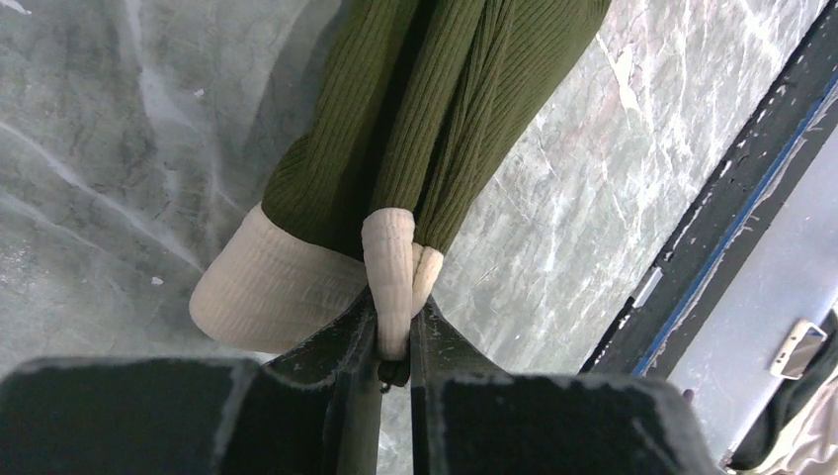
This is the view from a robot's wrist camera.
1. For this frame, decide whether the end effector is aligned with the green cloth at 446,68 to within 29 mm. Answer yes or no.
No.
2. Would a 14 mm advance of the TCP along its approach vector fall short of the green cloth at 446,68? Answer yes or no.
Yes.
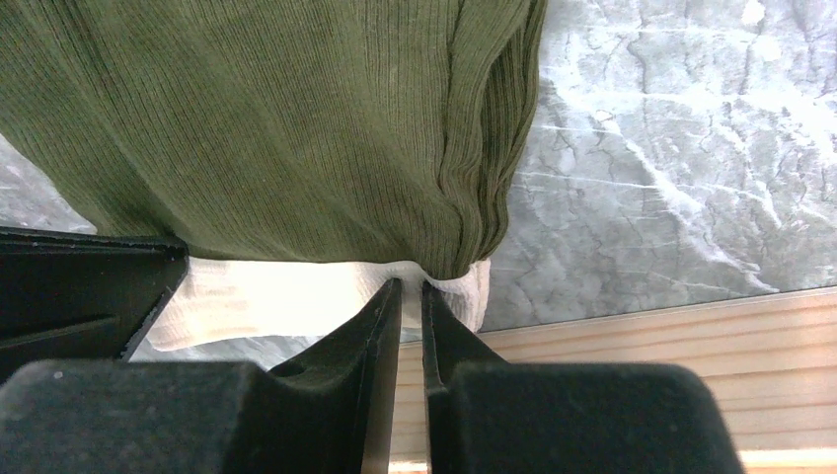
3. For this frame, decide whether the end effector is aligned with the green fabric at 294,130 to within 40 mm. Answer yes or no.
No.
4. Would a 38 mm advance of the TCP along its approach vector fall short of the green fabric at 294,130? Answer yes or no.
No.
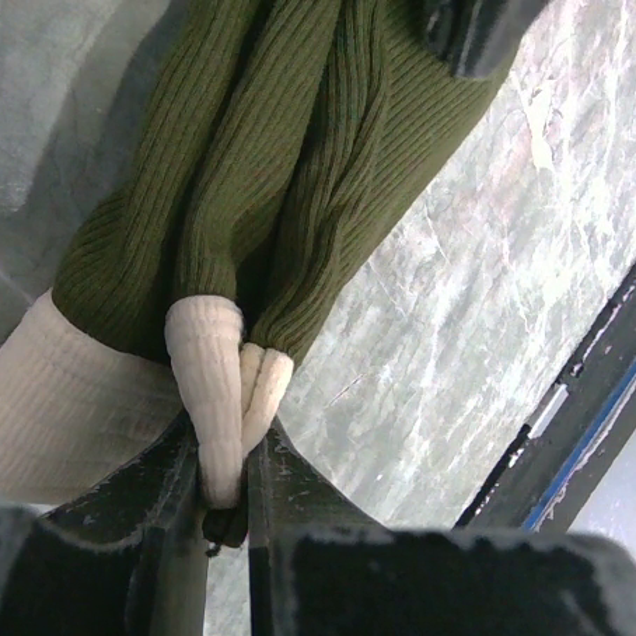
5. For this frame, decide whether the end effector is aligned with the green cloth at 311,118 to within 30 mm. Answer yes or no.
No.
